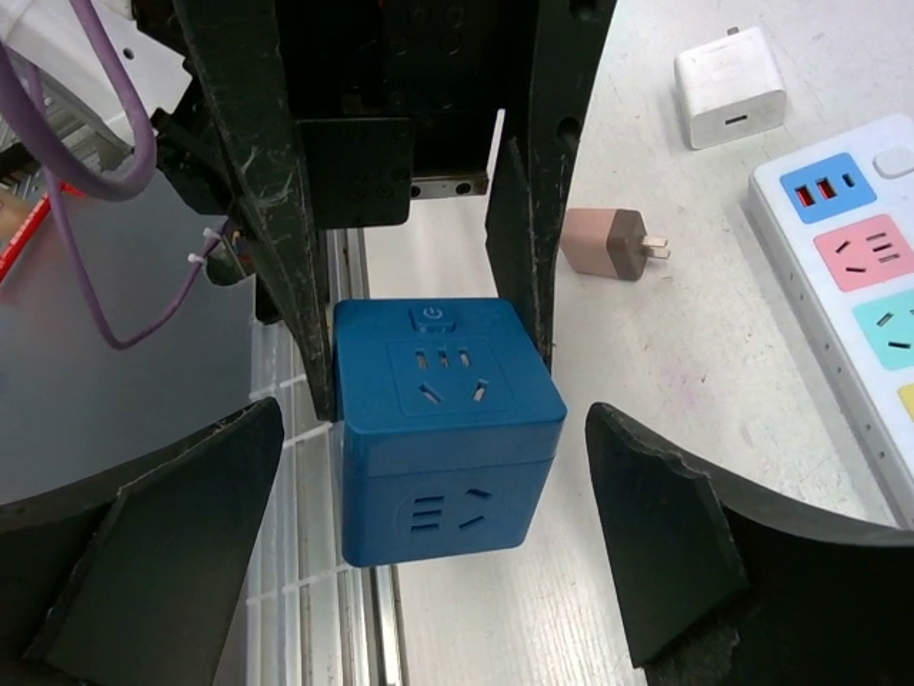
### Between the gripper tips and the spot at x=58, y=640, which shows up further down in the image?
The spot at x=58, y=640.

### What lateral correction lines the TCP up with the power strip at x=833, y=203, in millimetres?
Right by 195 mm.

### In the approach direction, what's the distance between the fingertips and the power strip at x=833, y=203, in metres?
0.154 m.

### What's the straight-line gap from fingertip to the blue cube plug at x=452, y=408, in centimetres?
0.7 cm.

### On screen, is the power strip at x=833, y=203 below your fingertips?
No.

